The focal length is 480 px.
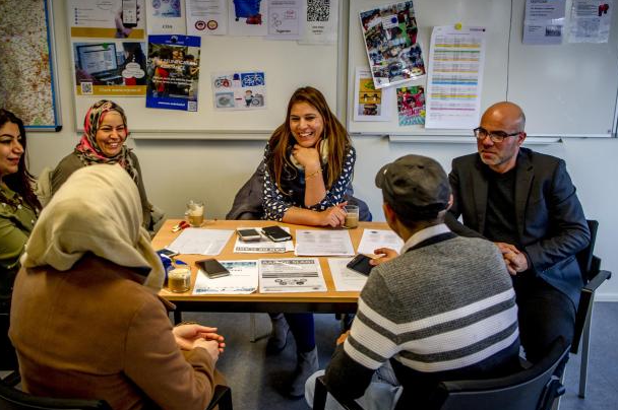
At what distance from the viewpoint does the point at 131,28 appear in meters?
2.94

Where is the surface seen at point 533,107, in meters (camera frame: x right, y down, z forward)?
(1.42, -0.63, 3.12)

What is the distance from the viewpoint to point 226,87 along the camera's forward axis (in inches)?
120

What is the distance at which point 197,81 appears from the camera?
3.04 meters

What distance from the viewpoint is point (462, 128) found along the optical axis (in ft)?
10.3

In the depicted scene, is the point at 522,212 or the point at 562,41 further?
the point at 562,41

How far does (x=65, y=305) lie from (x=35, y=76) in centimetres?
260

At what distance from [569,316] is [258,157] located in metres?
1.98

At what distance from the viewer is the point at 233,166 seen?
3215 millimetres

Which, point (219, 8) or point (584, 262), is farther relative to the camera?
point (219, 8)

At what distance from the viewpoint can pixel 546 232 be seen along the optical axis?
2.17 meters

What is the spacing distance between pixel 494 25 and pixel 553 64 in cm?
45

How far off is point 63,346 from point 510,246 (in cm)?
172

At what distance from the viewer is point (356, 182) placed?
325 cm

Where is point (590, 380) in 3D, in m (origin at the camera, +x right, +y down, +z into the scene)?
(1.39, 0.87, 2.50)

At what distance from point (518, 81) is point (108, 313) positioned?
9.50ft

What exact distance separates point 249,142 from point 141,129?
72 centimetres

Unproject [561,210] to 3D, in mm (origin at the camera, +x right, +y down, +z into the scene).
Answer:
(1072, 22, 2106)

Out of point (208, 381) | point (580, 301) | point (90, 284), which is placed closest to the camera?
point (90, 284)

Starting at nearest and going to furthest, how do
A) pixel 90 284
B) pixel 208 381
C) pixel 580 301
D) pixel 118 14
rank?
1. pixel 90 284
2. pixel 208 381
3. pixel 580 301
4. pixel 118 14

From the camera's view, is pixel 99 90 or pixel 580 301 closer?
pixel 580 301

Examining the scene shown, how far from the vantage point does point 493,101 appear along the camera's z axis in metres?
3.10

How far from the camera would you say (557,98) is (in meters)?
3.11
